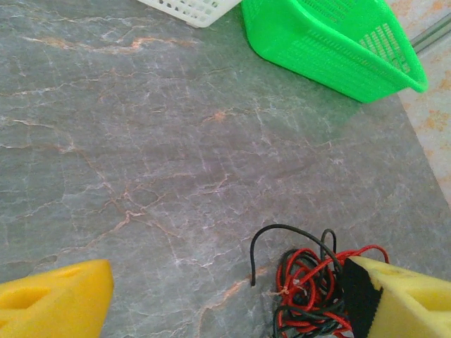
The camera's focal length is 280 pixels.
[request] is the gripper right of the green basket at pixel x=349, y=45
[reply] No.
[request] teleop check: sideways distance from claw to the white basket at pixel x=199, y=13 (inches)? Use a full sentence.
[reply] Taken left-right from the claw, the white basket at pixel x=199, y=13 is located 1.2 inches left.
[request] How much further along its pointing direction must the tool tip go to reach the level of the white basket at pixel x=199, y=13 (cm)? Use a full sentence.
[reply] To be level with the white basket at pixel x=199, y=13, the gripper must still advance 29.6 centimetres.
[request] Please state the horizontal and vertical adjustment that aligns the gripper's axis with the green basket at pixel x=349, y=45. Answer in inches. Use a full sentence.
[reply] It's 6.1 inches right and 2.4 inches up in the gripper's frame.
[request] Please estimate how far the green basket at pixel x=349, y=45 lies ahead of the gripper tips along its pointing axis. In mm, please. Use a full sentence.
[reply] Counting only the direction the gripper points, the green basket at pixel x=349, y=45 is ahead of the jaw tips by 315 millimetres.
